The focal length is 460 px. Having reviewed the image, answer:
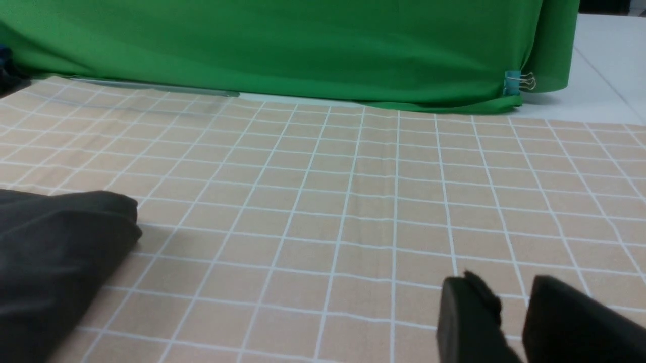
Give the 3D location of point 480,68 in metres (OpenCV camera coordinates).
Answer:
(0.192, -0.158, 0.595)

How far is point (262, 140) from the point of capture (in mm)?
539

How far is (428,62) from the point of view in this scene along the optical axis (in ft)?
1.977

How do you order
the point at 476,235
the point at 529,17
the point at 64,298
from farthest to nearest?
the point at 529,17 → the point at 476,235 → the point at 64,298

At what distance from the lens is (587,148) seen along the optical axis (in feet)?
1.715

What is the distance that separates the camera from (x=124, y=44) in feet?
2.218

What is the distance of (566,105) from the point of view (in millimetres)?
628

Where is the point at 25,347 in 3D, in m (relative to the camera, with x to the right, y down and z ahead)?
(-0.176, 0.091, 0.263)

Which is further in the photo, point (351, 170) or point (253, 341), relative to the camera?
point (351, 170)

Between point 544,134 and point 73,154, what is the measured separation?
544 millimetres

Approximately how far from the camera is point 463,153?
20.24 inches

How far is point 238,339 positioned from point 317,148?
0.268 meters

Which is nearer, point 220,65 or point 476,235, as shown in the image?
point 476,235

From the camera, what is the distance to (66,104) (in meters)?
0.621

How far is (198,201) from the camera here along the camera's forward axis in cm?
43.3

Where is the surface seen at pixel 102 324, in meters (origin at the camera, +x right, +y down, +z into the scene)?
(-0.156, 0.091, 0.312)

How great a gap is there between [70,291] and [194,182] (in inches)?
7.39

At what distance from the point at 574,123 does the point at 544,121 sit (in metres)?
0.036

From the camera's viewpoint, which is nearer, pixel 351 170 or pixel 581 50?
pixel 351 170

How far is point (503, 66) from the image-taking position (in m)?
0.590

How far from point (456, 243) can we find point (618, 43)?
0.719 m

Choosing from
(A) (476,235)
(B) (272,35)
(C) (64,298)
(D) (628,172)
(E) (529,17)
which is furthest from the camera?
(B) (272,35)

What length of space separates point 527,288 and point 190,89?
0.530m
